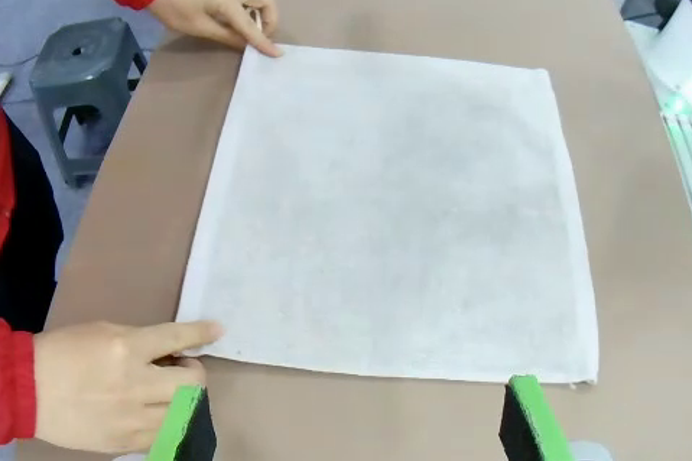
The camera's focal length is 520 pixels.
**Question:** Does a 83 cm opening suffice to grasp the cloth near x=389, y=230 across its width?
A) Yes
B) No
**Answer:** A

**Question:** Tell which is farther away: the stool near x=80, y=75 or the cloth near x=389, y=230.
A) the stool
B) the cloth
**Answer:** A

